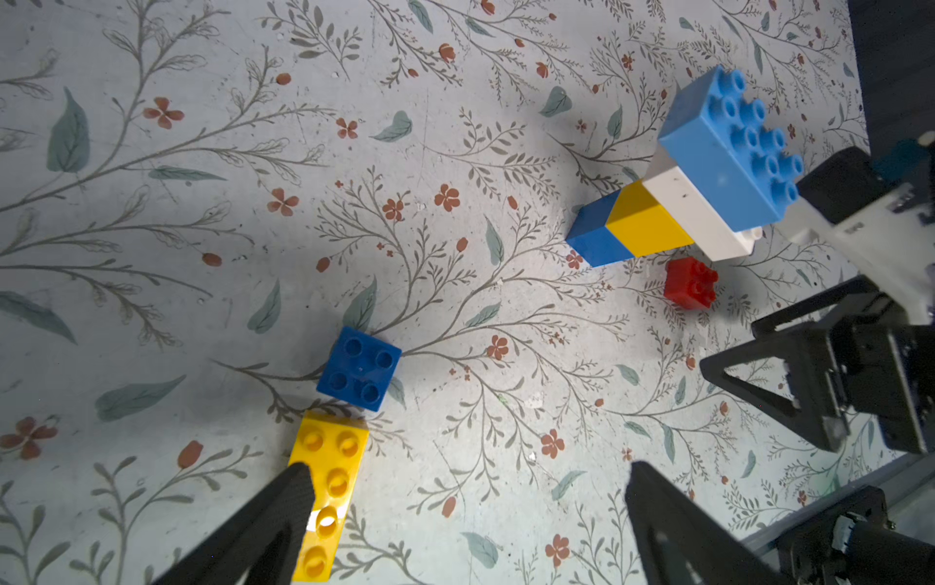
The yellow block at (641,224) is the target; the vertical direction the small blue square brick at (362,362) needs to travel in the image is up.
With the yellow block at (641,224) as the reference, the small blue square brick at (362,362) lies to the left in the picture.
